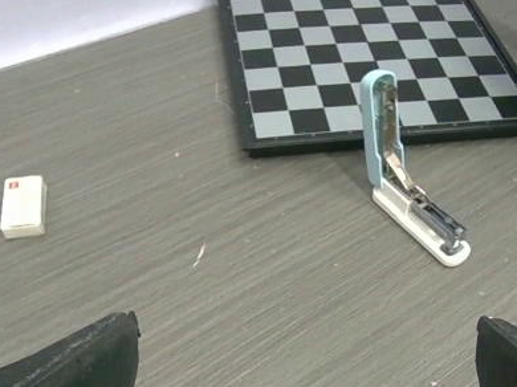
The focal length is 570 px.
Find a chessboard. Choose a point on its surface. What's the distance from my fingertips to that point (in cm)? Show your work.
Where the fingertips would meet: at (306, 325), depth: about 14.9 cm
Chessboard: at (317, 27), depth: about 65.2 cm
Forward = object depth - fingertip depth = 65.2 - 14.9 = 50.3 cm
Right of the fingertips: about 0.5 cm
Down from the fingertips: about -28.0 cm
Total distance = sqrt(forward^2 + right^2 + down^2) = sqrt(50.3^2 + 0.5^2 + (-28.0)^2) = 57.6 cm
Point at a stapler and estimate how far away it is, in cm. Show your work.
Pixel: (399, 196)
Edges: (360, 85), (441, 262)
Span in the image = sqrt((441 - 360)^2 + (262 - 85)^2) = 195 px
Actual span: about 16.1 cm
Distance = focal length * actual span / span in the image = 570 * 16.1 / 195 = 47.1 cm
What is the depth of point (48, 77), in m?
0.600
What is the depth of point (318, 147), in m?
0.551
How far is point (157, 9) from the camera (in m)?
0.686
